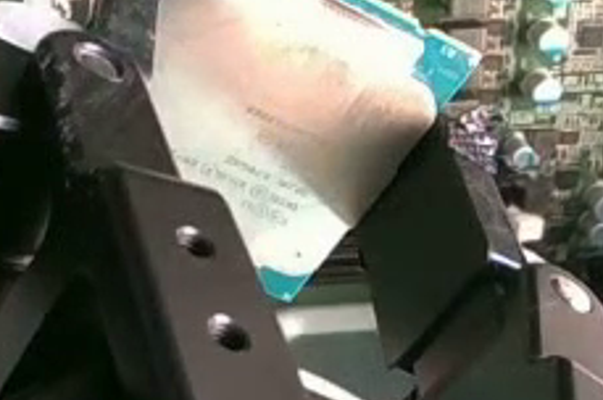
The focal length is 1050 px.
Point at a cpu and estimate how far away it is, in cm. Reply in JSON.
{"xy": [296, 103], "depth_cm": 13.8}
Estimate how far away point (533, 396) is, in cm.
10.1
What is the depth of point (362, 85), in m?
0.138
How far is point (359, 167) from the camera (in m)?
0.143
